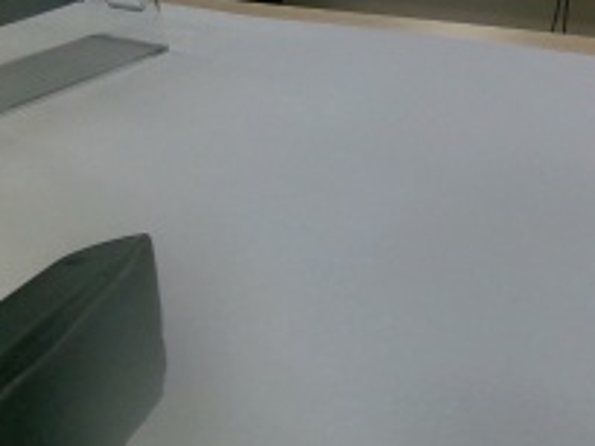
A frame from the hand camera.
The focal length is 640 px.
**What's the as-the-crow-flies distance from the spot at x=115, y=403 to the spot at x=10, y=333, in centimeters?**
1.8 centimeters

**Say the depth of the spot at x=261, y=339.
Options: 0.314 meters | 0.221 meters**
0.221 meters

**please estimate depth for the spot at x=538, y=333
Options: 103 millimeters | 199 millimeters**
199 millimeters

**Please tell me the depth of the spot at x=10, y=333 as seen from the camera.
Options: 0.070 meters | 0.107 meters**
0.070 meters

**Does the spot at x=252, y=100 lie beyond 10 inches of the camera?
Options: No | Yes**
Yes

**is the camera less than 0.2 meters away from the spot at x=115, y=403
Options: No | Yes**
Yes

